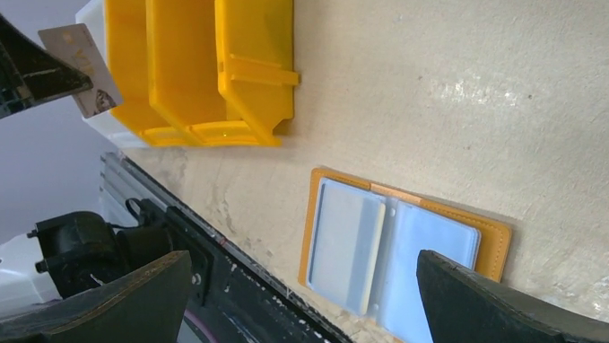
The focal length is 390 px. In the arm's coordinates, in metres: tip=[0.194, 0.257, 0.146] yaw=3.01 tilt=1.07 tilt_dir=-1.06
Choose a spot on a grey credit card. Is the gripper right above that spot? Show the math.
Grey credit card: pixel (68, 40)
Where the gripper would land: (452, 233)
Error right in the image ≈ -0.317 m
Error up in the image ≈ 0.165 m
Image right, in the arm's axes = (cos(yaw), sin(yaw)) = (cos(3.01), sin(3.01)) = (-0.991, 0.131)
Image up, in the arm's axes = (-sin(yaw), cos(yaw)) = (-0.131, -0.991)
Move = error right × image right + error up × image up = -0.317 × (-0.991, 0.131) + 0.165 × (-0.131, -0.991) = (0.293, -0.205) m
New position = tip + move = (0.194, 0.257) + (0.293, -0.205) = (0.487, 0.052) m
Length of the move = √(0.293² + (-0.205)²) = 0.358 m
Lined up (within 0.02 m)? 0.358 ≥ 0.02, so no
